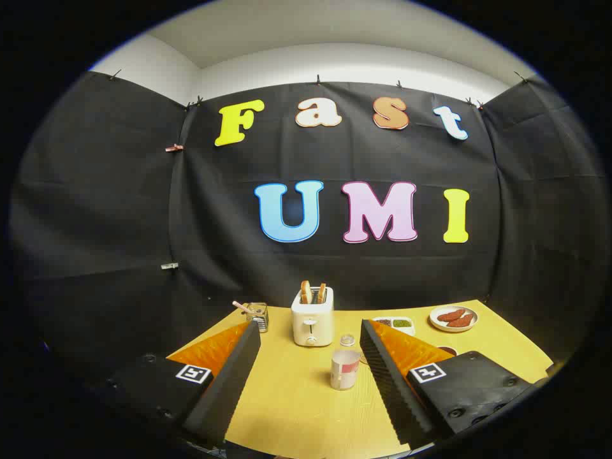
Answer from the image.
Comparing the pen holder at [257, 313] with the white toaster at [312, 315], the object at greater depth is the pen holder.
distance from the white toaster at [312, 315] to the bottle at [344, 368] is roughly 22.5 centimetres
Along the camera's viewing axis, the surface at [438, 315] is 62.0 centimetres out.
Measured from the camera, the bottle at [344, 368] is 31.2 centimetres away.
